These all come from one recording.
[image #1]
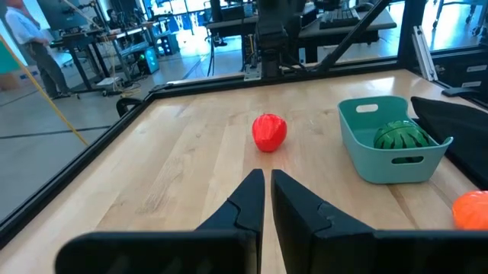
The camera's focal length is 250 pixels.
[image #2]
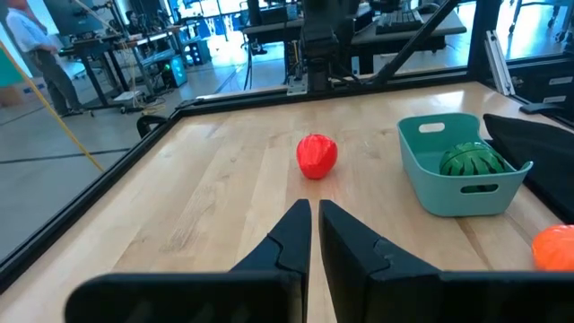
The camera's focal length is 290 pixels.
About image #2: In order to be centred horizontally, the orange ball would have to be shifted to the left.
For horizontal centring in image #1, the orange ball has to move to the left.
